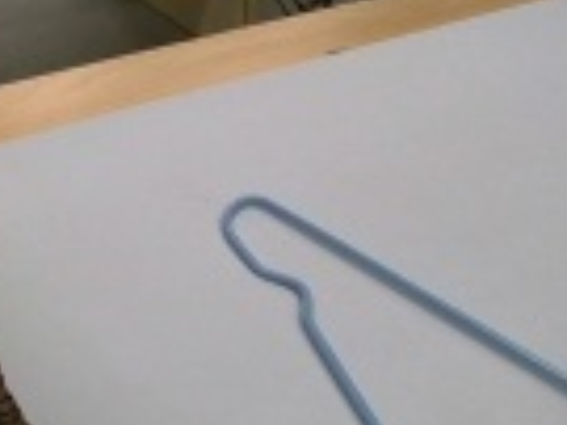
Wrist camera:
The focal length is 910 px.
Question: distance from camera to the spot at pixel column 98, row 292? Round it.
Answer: It's 38 cm away.

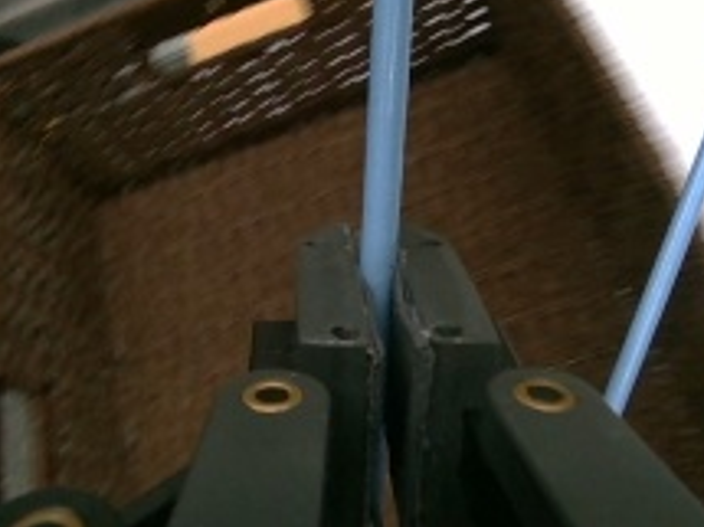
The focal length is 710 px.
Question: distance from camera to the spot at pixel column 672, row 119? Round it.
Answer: It's 36 cm away.

